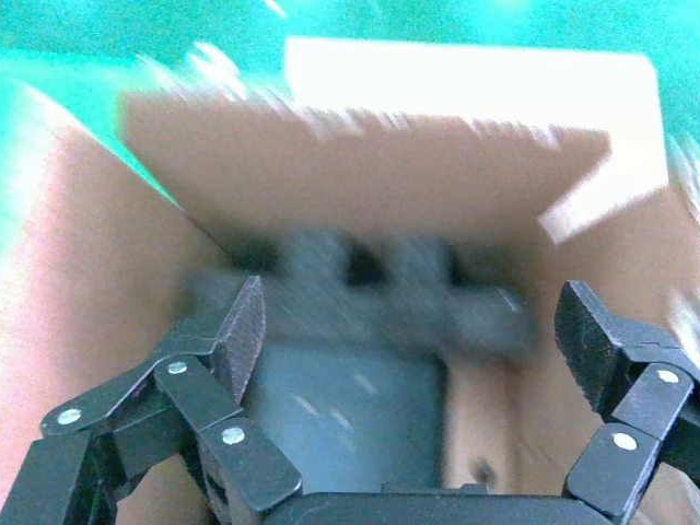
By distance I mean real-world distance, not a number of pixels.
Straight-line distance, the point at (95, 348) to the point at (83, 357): 1.0 cm.
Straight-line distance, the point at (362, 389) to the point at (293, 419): 6.5 cm.
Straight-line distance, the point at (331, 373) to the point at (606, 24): 42.7 cm.
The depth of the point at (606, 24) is 45.2 cm.
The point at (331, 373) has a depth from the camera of 41.3 cm.
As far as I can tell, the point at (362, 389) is 41.0 cm from the camera.
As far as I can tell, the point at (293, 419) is 41.6 cm from the camera.
